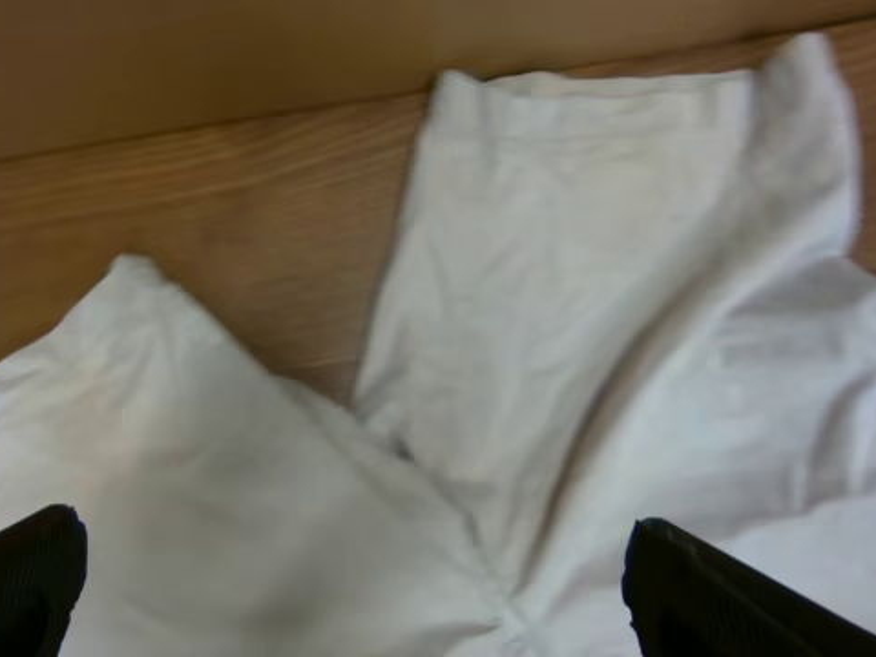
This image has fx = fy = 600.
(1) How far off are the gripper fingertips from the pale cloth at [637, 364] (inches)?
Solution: 12.0 inches
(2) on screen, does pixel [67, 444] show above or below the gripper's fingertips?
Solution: above
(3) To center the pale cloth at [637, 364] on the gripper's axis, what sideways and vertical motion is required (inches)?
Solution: 6.5 inches right / 3.9 inches down
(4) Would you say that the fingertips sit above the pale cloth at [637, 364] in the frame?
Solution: no
